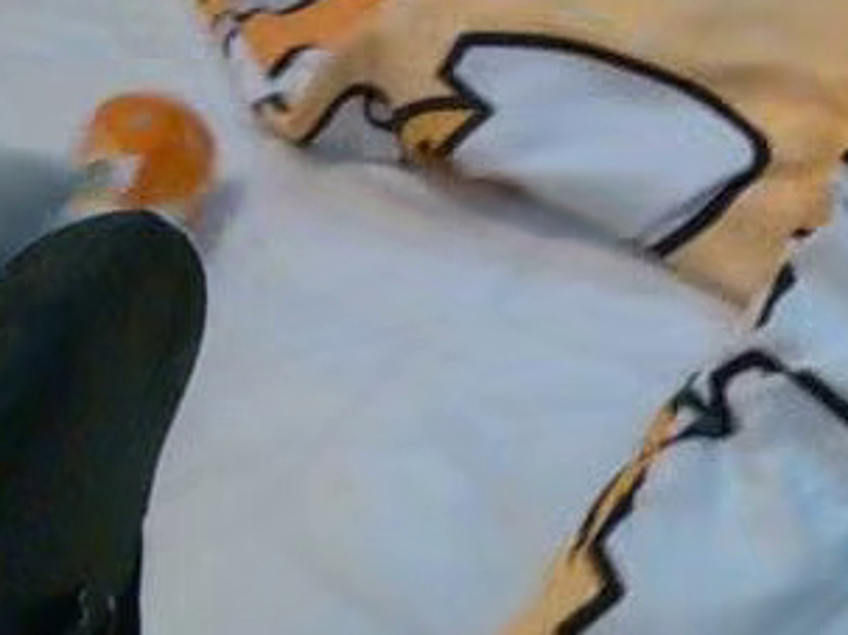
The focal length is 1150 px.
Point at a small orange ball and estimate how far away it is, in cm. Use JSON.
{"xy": [152, 146], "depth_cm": 43.3}
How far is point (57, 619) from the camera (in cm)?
7.2
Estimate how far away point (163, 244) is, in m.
0.099
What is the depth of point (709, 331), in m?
0.355
